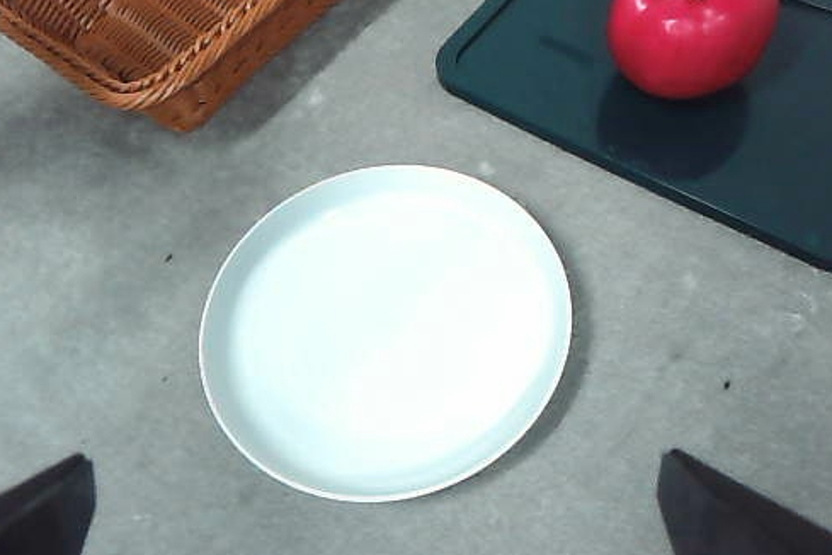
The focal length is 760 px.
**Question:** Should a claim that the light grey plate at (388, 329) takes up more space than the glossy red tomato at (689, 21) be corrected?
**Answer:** no

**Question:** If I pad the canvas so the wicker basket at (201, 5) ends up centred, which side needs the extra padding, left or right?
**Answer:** left

